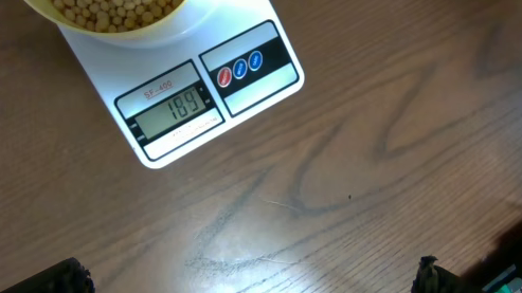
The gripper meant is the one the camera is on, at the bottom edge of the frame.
1. State the distance between the gripper fingertips and the display at pixel 178,109. Roughly is fine.
0.20 m
2. Is the scale at pixel 182,89 to your left, gripper-wise? True or false?
true
3. How far apart are the jaw tips and the yellow bowl at pixel 130,40? Roughly is fine.
0.21 m
4. Along the gripper's pointing direction, how far is the fingertip plane from the scale at pixel 182,89? Roughly is fine.
0.19 m
